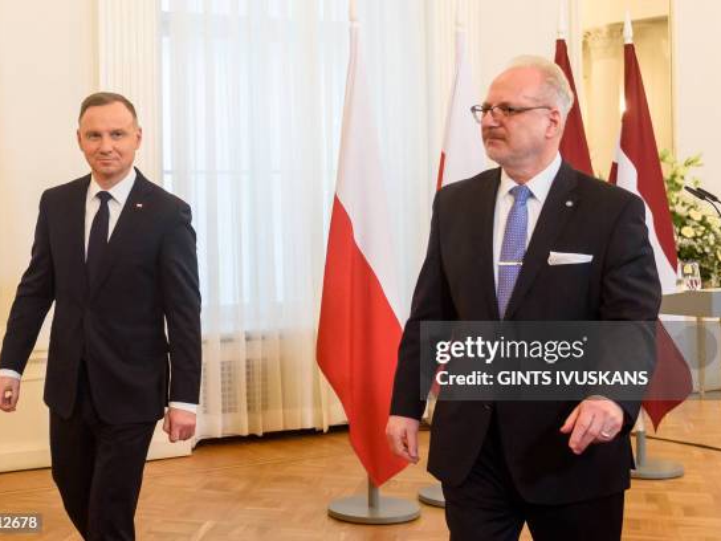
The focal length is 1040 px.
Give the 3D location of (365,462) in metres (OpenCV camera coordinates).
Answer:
(0.02, 0.91, 4.95)

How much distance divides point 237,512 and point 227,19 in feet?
10.6

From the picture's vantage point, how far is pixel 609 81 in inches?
329

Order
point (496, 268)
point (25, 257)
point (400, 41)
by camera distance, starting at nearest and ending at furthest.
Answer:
point (496, 268) < point (25, 257) < point (400, 41)

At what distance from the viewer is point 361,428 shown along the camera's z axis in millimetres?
4930

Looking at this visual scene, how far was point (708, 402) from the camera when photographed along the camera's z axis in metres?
8.37

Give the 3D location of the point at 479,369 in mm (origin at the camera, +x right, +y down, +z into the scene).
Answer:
(286, 238, 2508)

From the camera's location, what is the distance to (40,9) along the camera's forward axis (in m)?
6.06

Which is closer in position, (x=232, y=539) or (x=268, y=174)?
(x=232, y=539)

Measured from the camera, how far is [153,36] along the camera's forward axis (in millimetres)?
6277

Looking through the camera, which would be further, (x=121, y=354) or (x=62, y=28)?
(x=62, y=28)

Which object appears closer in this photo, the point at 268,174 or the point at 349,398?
the point at 349,398

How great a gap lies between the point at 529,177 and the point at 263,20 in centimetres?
458

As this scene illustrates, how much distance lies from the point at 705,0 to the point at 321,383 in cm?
483

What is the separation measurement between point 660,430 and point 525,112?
5.22m

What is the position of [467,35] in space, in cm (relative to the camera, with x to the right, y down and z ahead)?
(76, -167, 739)

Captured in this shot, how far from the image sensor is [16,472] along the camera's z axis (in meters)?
5.98

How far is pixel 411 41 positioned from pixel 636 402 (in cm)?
539

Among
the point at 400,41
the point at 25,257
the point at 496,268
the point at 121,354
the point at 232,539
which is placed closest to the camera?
the point at 496,268

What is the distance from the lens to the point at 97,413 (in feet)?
10.2

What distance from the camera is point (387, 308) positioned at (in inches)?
198

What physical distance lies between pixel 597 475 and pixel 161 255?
1532 mm

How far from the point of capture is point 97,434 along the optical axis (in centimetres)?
312
